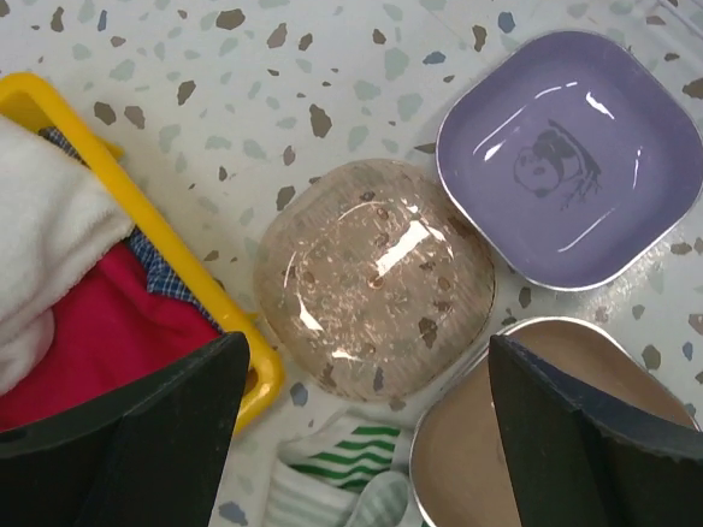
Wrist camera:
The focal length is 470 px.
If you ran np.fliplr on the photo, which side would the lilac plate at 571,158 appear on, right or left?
left
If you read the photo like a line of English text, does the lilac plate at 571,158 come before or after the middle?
after
